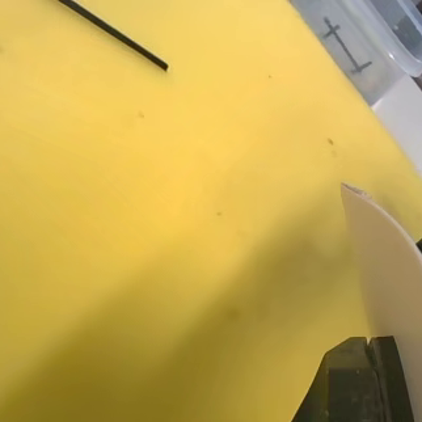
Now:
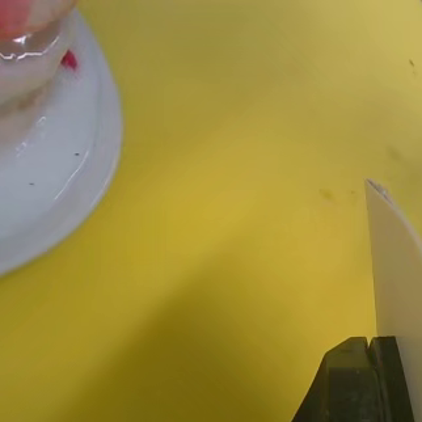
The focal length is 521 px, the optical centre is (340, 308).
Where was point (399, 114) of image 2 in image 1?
[317, 201]
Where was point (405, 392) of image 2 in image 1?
on the gripper
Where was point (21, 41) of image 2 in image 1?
out of view
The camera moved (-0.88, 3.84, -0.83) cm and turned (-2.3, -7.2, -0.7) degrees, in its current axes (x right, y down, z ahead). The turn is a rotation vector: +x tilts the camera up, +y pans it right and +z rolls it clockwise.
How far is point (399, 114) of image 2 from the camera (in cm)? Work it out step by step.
In image 1: (317, 201)
Lens distortion: small
Corrected for the turn = (317, 201) rotated by (2.3, 7.2, 0.7) degrees = (384, 179)
Shift in y = 179 - 114 = 65 px
Pixels from centre = 179 - 308 = -129 px
Depth = (focal length * move down - pixels from centre * move ahead) / shift = (521 * 3.84 - (-129) * (-0.83)) / 65 = (2000.64 - 107.07) / 65 = 1893.57 / 65 = 29.1 cm
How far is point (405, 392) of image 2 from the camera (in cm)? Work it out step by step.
In image 1: it moves with the camera, so can't triangulate
Depth: about 7.0 cm
